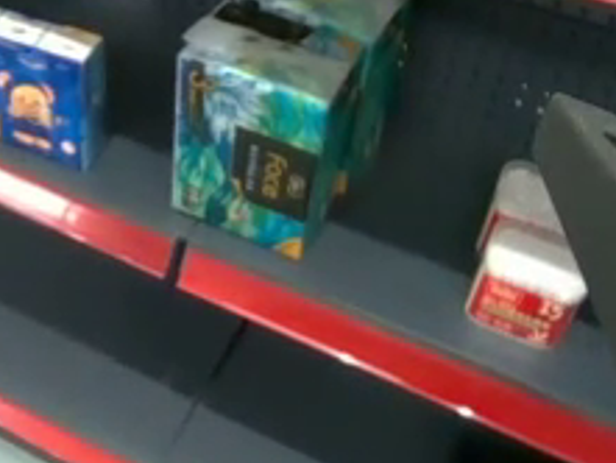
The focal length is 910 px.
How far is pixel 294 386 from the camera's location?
1145mm

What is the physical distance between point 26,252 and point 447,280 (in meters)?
0.604

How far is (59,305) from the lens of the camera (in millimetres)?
1156

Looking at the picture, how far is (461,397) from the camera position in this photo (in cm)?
79.8

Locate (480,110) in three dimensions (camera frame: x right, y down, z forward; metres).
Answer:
(0.159, -0.118, 0.921)

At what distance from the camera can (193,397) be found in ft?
3.644

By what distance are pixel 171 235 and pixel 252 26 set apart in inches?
8.05

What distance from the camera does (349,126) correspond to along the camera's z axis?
794 millimetres

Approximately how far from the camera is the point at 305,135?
73.2 cm

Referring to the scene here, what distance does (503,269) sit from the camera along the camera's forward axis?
2.573 feet

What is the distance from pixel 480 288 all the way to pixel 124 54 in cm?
46.1

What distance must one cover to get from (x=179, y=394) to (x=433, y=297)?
400mm

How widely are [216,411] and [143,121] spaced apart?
377 mm

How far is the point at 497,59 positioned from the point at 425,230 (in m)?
0.170

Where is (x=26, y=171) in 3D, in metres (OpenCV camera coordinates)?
(-0.269, -0.056, 0.845)

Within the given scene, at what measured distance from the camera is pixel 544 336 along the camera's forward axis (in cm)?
81.4

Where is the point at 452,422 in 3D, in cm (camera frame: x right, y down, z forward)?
(16.1, 22.2, 115.3)

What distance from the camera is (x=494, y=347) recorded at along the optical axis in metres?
0.813
